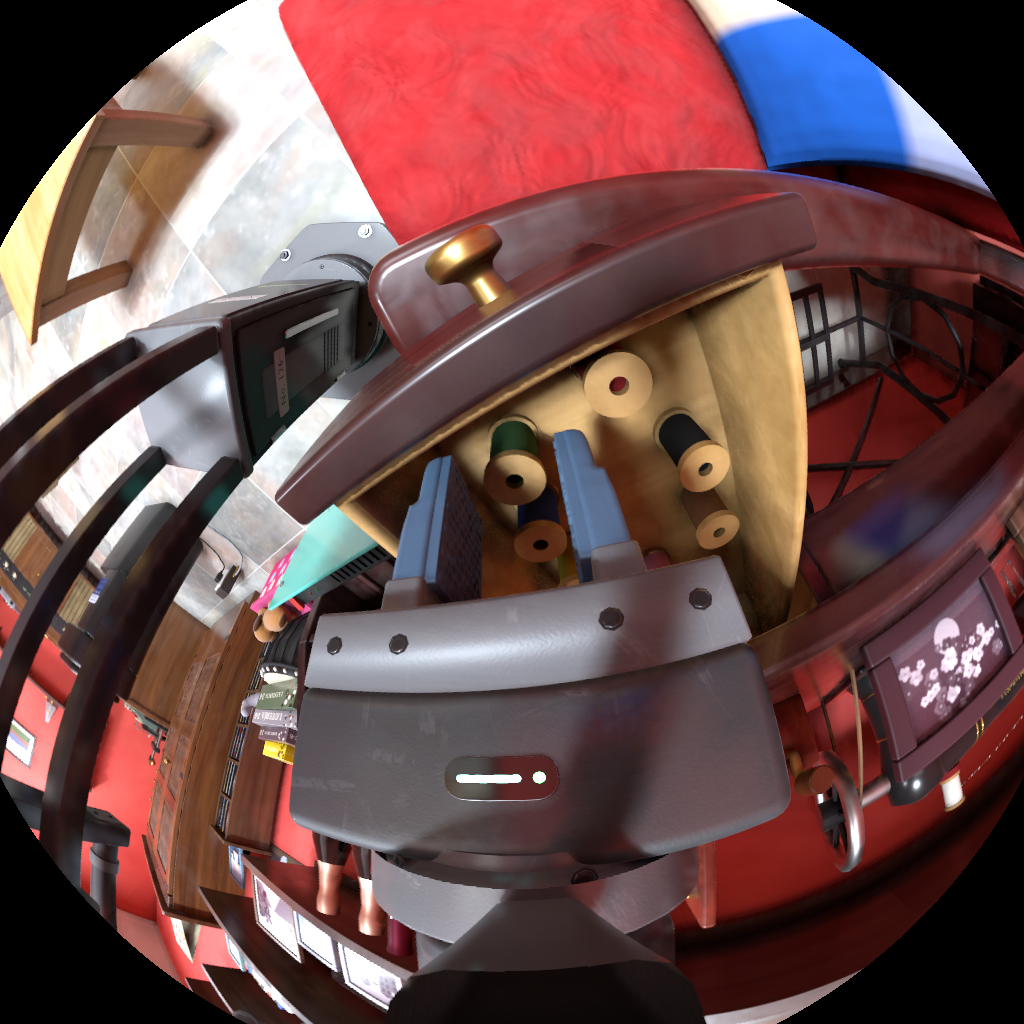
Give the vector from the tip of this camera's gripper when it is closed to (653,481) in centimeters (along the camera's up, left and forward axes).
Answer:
(0.7, -8.5, 6.8)

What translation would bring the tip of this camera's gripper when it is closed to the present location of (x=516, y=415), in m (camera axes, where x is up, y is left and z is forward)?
(0.037, -0.001, 0.038)

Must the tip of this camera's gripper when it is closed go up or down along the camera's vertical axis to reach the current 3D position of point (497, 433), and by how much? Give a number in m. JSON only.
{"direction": "up", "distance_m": 0.027}

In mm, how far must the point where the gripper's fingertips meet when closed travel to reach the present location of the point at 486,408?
44

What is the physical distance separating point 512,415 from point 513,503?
4.6 cm

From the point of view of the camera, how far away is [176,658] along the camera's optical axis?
1265 mm

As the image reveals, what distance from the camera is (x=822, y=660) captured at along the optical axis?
0.125 meters

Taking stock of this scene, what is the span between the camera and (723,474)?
146mm

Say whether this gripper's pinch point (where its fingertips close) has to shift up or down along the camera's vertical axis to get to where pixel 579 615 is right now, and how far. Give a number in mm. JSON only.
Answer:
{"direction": "down", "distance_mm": 31}

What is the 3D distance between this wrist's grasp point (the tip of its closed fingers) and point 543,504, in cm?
5.5

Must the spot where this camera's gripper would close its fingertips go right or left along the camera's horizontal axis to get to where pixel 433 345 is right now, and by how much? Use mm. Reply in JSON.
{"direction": "left", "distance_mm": 23}

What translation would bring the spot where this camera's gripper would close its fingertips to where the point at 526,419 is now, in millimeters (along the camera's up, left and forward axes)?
(35, -6, 38)

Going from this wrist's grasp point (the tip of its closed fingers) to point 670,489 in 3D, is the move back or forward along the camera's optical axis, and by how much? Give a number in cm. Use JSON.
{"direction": "forward", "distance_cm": 7.2}

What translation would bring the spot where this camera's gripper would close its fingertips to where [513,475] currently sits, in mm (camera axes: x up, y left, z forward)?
(6, 0, 29)

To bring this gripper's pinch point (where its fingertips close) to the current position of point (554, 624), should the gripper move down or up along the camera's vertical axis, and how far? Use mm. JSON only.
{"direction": "down", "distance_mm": 32}

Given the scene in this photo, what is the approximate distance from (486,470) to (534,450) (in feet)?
0.085

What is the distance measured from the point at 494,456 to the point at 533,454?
0.018m

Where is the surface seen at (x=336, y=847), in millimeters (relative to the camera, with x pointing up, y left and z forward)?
(-489, 256, 288)

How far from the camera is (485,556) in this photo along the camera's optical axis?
18.4cm

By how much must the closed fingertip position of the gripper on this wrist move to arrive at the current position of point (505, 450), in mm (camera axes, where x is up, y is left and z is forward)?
(15, 4, 18)
